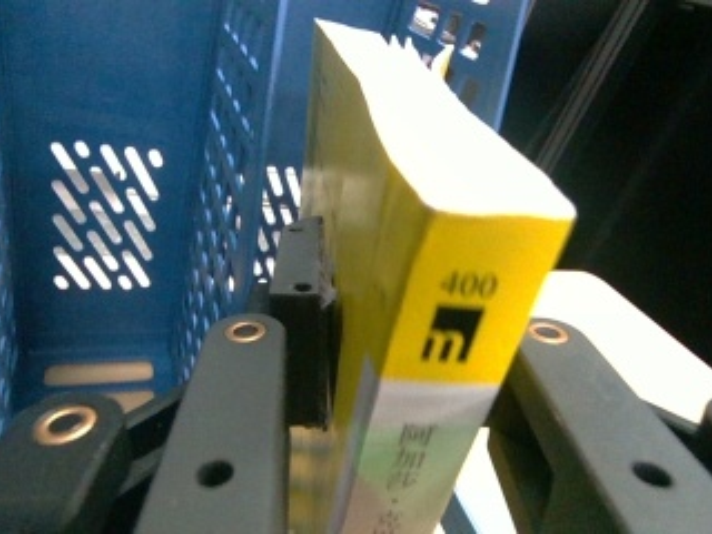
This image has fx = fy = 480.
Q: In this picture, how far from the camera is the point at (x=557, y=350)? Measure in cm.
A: 7.4 cm.
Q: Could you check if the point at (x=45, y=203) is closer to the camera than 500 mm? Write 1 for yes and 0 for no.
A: 1
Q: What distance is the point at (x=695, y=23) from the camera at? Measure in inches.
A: I'd say 48.2 in.
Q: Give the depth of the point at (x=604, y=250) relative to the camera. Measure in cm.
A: Its depth is about 148.3 cm.
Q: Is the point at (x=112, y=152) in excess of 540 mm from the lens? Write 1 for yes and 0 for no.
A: 0
